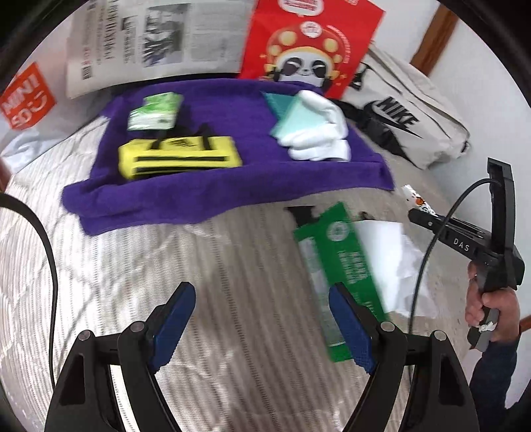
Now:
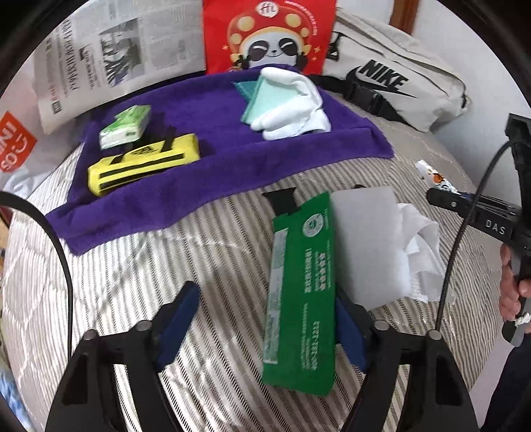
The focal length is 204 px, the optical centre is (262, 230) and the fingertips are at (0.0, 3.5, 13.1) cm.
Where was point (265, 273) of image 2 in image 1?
[286, 280]
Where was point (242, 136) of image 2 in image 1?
[270, 149]
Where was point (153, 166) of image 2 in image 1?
[196, 162]
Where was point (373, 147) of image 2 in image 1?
[380, 179]
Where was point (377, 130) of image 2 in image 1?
[386, 166]
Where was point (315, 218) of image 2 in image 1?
[339, 225]
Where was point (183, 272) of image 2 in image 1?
[211, 269]
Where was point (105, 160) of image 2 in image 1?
[138, 142]
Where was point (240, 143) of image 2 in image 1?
[268, 156]
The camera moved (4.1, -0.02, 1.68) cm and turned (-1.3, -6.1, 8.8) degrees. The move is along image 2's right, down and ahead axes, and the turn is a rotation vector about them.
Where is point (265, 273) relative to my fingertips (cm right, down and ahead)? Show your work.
Same point in image 1: (286, 280)
Lens distortion: small
With the camera's turn undone = (286, 280) rotated by (1.3, 6.1, -8.8) degrees = (315, 270)
Parallax in x = 315 - 265 = 50 px
Pixels from centre = 315 - 262 = 53 px
Depth = (focal length × move right - pixels from centre × move ahead) / parallax = (204 × 4.1 - 53 × 1.68) / 50 = (836.4 - 89.04) / 50 = 747.36 / 50 = 14.9 cm
Right of the camera = (x - centre x) × depth / focal length = (265 - 262) × 14.9 / 204 = 0.2 cm
Down from the camera = (y - centre y) × depth / focal length = (273 - 230) × 14.9 / 204 = 3.1 cm
Offset = (right, down, depth) - fingertips = (0.2, 3.1, 14.9) - (0.0, 3.5, 13.1) = (0.2, -0.4, 1.8) cm
Is that point where the fingertips would close? no
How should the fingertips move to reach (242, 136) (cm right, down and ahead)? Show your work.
Same point in image 1: (270, 149)
Lens distortion: small
With the camera's turn undone = (270, 149) rotated by (1.3, 6.1, -8.8) degrees = (279, 141)
Parallax in x = 279 - 242 = 37 px
Pixels from centre = 279 - 262 = 17 px
Depth = (focal length × move right - pixels from centre × move ahead) / parallax = (204 × 4.1 - 17 × 1.68) / 37 = (836.4 - 28.56) / 37 = 807.84 / 37 = 21.8 cm
Right of the camera ≈ -2.3 cm
Down from the camera ≈ -10.9 cm
Offset = (right, down, depth) - fingertips = (-2.3, -10.9, 21.8) - (0.0, 3.5, 13.1) = (-2.3, -14.4, 8.7) cm
Is that point where the fingertips would close? no
